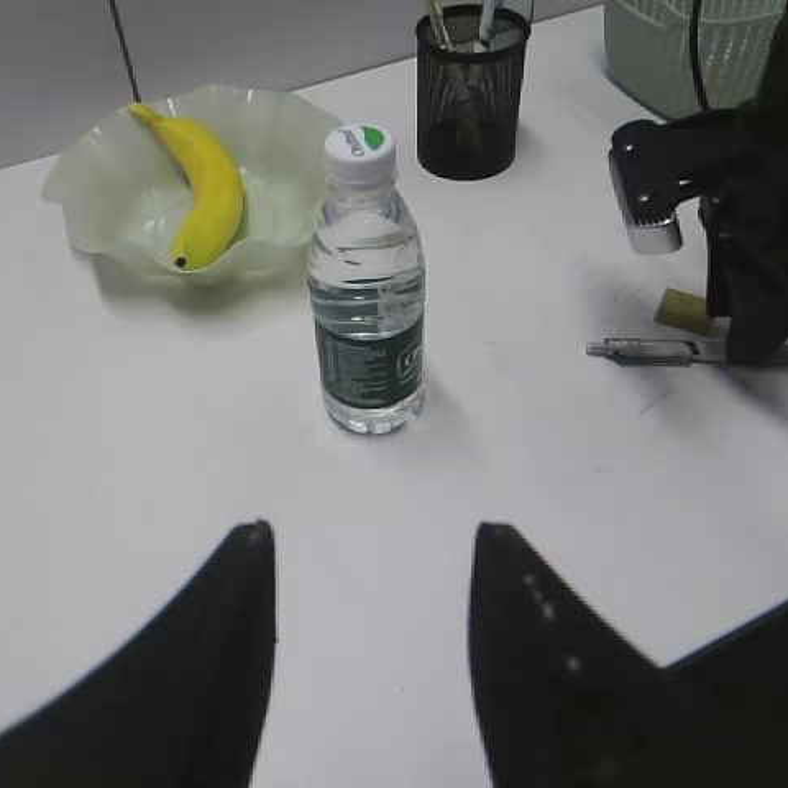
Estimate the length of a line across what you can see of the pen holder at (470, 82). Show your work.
Actual size ~ 7.4 cm
Edges: (417, 92), (519, 92)
Size in pixels = 519 - 417 = 102 px
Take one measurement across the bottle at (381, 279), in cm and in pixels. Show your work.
Actual size ~ 5.5 cm
Edges: (309, 279), (424, 279)
Size in pixels = 424 - 309 = 115 px
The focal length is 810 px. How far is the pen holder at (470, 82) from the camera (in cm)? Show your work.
Depth = focal length * actual size / size in pixels = 810 * 7.4 / 102 = 58.8 cm
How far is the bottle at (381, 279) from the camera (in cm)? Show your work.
Depth = focal length * actual size / size in pixels = 810 * 5.5 / 115 = 38.7 cm
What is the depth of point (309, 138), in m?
0.603
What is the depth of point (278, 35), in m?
0.698
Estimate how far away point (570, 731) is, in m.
0.071
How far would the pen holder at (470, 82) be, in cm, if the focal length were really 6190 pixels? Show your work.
Depth = focal length * actual size / size in pixels = 6190 * 7.4 / 102 = 449.1 cm
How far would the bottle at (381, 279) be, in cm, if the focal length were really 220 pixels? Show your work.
Depth = focal length * actual size / size in pixels = 220 * 5.5 / 115 = 10.5 cm
